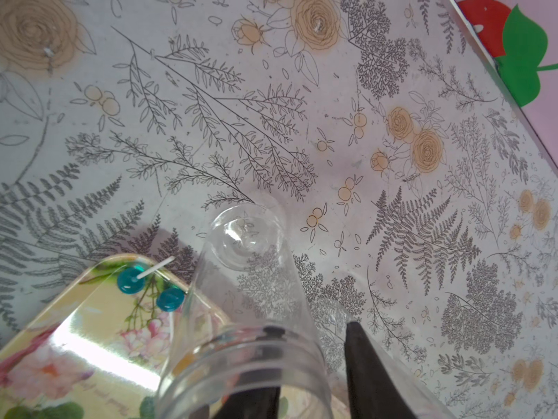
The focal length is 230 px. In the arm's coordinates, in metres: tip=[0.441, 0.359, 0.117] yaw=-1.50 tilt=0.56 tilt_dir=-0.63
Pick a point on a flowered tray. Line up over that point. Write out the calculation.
Flowered tray: at (80, 365)
Going straight down, the gripper lands at: (266, 267)
Gap right in the image ≈ -0.118 m
Gap up in the image ≈ -0.046 m
Image right, in the arm's axes = (cos(yaw), sin(yaw)) = (cos(-1.50), sin(-1.50)) = (0.071, -0.997)
Image up, in the arm's axes = (-sin(yaw), cos(yaw)) = (0.997, 0.071)
Move = gap right × image right + gap up × image up = -0.118 × (0.071, -0.997) + (-0.046) × (0.997, 0.071) = (-0.054, 0.114) m
Goal = tip + move = (0.441, 0.359) + (-0.054, 0.114) = (0.387, 0.473) m
Length of the move = √((-0.054)² + 0.114²) = 0.126 m
Lined up before moving (within 0.02 m)? 0.126 ≥ 0.02, so no
